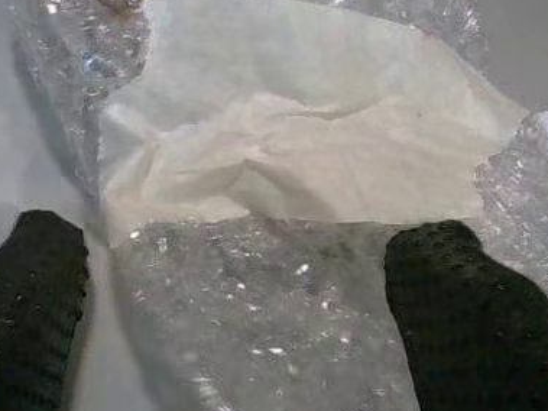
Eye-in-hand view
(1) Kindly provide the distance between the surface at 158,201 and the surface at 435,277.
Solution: 4.7 cm
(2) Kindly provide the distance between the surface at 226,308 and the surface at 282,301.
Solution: 1.0 cm
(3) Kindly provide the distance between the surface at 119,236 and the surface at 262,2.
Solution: 5.5 cm
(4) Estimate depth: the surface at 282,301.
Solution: 10.7 cm
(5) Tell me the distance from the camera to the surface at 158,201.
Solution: 10.2 cm
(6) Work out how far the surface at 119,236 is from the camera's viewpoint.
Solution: 10.0 cm
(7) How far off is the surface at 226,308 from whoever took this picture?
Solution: 10.6 cm
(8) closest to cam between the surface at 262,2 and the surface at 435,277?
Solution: the surface at 435,277
